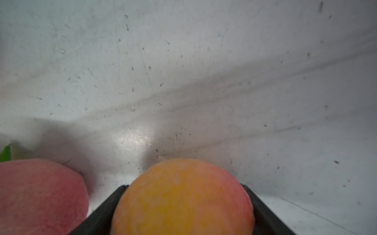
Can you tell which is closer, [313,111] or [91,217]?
[91,217]

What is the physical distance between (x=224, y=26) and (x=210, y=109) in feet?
0.15

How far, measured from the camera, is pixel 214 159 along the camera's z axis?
9.9 centimetres

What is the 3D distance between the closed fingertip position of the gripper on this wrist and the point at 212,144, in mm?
38

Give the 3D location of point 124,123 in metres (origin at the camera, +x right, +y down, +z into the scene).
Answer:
(-0.046, 0.004, 0.100)

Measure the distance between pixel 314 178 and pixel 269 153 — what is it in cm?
3.6

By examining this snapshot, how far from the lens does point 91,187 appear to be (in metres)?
0.12

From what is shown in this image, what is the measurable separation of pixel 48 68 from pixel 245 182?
0.17 meters

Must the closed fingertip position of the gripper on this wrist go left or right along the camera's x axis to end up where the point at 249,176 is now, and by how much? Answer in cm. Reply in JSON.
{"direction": "right", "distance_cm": 4.9}

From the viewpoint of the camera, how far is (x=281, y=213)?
104 millimetres

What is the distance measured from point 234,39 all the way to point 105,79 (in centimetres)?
8.9

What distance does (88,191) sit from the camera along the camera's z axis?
0.401 ft

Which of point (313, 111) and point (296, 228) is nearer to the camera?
point (313, 111)

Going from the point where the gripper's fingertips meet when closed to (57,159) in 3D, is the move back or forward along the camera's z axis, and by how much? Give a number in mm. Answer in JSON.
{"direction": "forward", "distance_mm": 22}

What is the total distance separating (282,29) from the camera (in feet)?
0.24

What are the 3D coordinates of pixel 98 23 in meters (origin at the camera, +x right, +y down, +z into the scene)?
(-0.055, -0.057, 0.085)

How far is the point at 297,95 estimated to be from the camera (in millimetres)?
82

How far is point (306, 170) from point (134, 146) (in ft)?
0.42

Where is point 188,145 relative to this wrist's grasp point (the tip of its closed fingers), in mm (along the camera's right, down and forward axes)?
(2, -31, 4)

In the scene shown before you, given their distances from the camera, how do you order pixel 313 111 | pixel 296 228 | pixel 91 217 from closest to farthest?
1. pixel 91 217
2. pixel 313 111
3. pixel 296 228

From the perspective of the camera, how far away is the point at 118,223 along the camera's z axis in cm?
6.0

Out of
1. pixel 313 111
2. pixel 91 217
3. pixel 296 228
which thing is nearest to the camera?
pixel 91 217

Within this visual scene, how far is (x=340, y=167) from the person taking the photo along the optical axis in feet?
0.29

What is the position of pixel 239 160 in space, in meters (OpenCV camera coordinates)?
(0.040, 0.030, 0.097)

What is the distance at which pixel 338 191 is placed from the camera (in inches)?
3.71

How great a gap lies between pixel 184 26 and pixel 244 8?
1.37 inches
